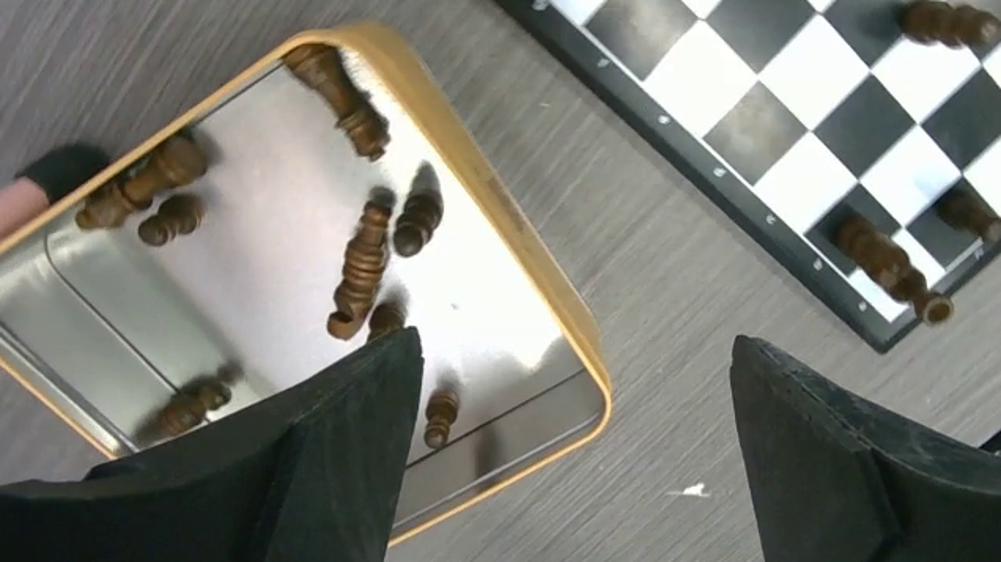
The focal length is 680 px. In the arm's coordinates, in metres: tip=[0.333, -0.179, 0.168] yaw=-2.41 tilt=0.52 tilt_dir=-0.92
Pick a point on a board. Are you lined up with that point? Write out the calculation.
Board: at (712, 14)
Where the gripper would land: (559, 181)
Gap right in the picture ≈ 0.057 m
Gap up in the picture ≈ 0.067 m
Picture right, in the arm's axes = (cos(yaw), sin(yaw)) = (cos(-2.41), sin(-2.41)) = (-0.744, -0.668)
Picture up, in the arm's axes = (-sin(yaw), cos(yaw)) = (0.668, -0.744)
Move = gap right × picture right + gap up × picture up = 0.057 × (-0.744, -0.668) + 0.067 × (0.668, -0.744) = (0.002, -0.088) m
Goal = tip + move = (0.333, -0.179) + (0.002, -0.088) = (0.335, -0.267) m
Length of the move = √(0.002² + (-0.088)²) = 0.088 m
Lined up (within 0.02 m)? 0.088 ≥ 0.02, so no
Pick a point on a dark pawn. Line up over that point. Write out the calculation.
Dark pawn: at (935, 22)
Where the gripper would land: (559, 181)
Gap right in the picture ≈ 0.134 m
Gap up in the picture ≈ 0.065 m
Picture right, in the arm's axes = (cos(yaw), sin(yaw)) = (cos(-2.41), sin(-2.41)) = (-0.744, -0.668)
Picture up, in the arm's axes = (-sin(yaw), cos(yaw)) = (0.668, -0.744)
Move = gap right × picture right + gap up × picture up = 0.134 × (-0.744, -0.668) + 0.065 × (0.668, -0.744) = (-0.056, -0.138) m
Goal = tip + move = (0.333, -0.179) + (-0.056, -0.138) = (0.277, -0.317) m
Length of the move = √((-0.056)² + (-0.138)²) = 0.149 m
Lined up to begin with (within 0.02 m)? 0.149 ≥ 0.02, so no
